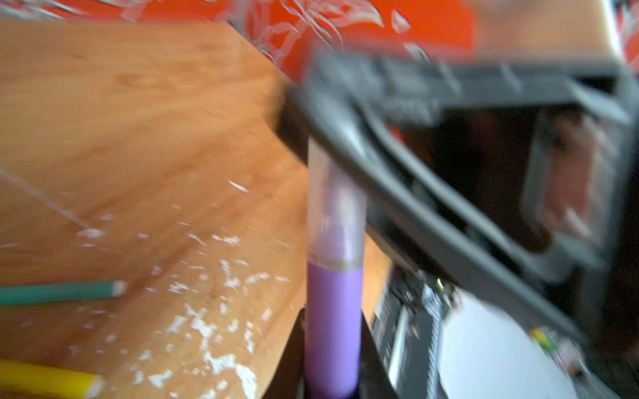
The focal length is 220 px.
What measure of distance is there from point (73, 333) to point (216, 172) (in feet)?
0.743

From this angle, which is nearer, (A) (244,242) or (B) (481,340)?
(A) (244,242)

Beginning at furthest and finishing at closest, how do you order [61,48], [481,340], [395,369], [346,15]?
1. [346,15]
2. [481,340]
3. [61,48]
4. [395,369]

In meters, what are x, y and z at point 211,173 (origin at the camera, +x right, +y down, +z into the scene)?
(-0.183, -0.028, 0.360)

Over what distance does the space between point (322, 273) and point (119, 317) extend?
0.281m

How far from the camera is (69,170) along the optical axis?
0.271 m

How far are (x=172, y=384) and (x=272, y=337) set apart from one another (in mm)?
101

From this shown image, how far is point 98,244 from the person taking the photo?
246 millimetres

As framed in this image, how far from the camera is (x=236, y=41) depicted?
62.3 cm

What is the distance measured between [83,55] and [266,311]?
19.12 inches

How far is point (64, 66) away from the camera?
1.122 feet

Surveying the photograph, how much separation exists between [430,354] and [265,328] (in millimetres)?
279

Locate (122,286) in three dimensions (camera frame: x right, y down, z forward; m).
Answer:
(-0.212, 0.093, 0.234)

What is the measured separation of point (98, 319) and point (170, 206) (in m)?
0.130

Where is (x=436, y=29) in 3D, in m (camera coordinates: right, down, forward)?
(0.258, -0.352, 0.518)

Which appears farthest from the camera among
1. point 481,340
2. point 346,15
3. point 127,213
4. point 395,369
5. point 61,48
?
point 346,15

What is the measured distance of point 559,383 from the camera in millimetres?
475

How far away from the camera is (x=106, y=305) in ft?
0.734

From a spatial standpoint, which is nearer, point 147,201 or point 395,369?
point 147,201

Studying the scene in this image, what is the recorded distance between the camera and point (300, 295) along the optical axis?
1.049ft

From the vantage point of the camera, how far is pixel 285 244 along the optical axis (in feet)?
1.157

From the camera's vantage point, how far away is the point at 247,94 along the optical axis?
0.518 m

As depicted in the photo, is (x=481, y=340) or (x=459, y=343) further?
(x=481, y=340)
